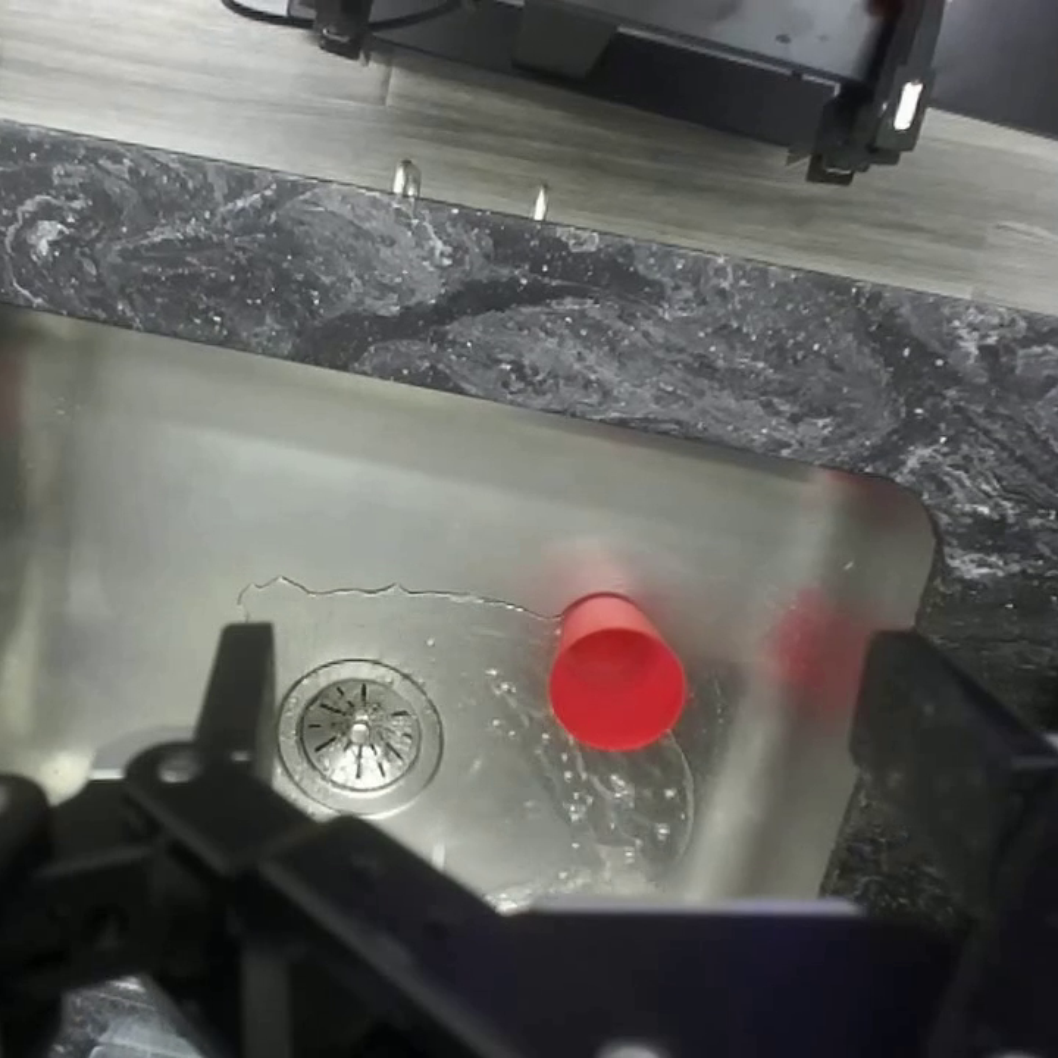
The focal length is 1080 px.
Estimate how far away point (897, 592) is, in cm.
56.3
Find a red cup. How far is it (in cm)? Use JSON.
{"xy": [614, 685], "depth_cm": 62.4}
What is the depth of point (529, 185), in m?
1.26
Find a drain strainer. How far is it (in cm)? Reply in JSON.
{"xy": [359, 722], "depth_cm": 73.3}
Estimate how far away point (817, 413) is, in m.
0.51
